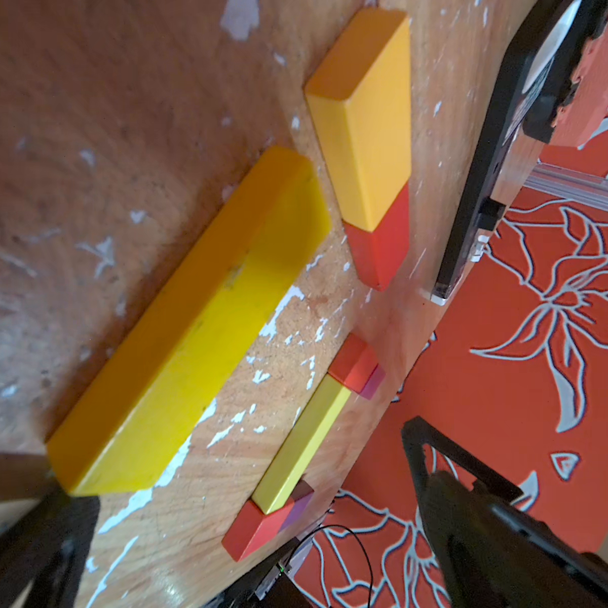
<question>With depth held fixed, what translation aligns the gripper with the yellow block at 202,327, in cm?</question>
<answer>1.3cm to the left, 4.5cm up</answer>
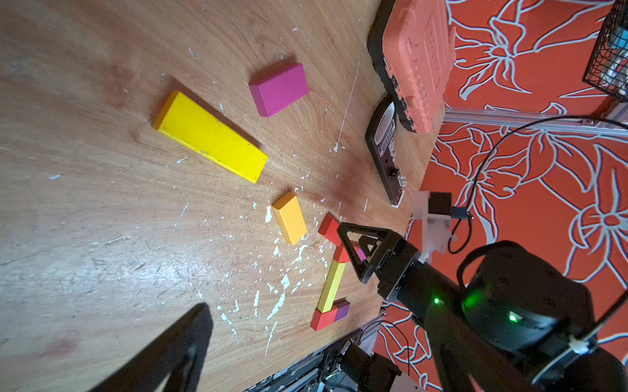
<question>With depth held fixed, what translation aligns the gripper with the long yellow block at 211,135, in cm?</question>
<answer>8.4cm to the left, 4.5cm up</answer>
